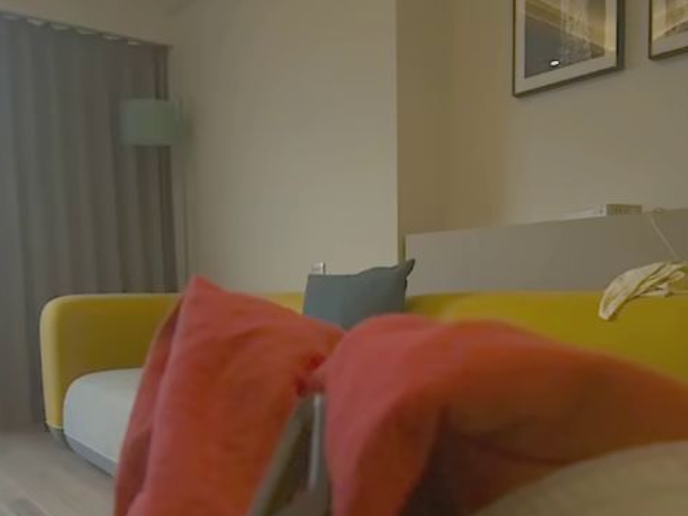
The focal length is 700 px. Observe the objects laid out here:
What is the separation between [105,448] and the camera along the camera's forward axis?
2.367 m

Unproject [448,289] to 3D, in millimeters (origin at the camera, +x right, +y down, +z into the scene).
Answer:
(350, 109, 2355)

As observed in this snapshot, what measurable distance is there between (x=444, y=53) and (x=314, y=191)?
0.777 metres

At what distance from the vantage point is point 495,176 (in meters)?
2.628

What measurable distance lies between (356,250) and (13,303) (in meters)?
1.895

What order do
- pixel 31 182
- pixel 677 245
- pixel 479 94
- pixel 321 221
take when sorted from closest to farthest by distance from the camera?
pixel 677 245, pixel 479 94, pixel 321 221, pixel 31 182

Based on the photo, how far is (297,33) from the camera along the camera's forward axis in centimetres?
320.7

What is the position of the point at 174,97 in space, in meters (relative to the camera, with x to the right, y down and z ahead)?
(-0.982, -0.919, 4.222)

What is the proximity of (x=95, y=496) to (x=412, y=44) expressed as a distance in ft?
6.438

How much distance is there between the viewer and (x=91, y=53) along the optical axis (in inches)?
154.74

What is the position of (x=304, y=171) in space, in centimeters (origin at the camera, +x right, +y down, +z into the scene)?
(-17.3, -37.4, 316.1)

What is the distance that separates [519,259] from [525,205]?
17.44 inches

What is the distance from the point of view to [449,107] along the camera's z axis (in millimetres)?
2802

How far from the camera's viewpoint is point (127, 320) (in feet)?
9.920

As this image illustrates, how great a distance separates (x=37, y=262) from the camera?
3700 millimetres

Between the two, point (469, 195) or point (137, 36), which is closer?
point (469, 195)

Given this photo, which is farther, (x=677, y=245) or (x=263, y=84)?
(x=263, y=84)

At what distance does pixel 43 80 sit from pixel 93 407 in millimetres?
2013

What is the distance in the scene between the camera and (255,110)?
349.2cm

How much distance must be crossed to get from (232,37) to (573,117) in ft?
6.488

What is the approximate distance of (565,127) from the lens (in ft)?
7.790

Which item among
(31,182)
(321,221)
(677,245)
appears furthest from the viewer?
(31,182)

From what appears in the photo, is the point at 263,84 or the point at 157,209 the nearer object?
the point at 263,84
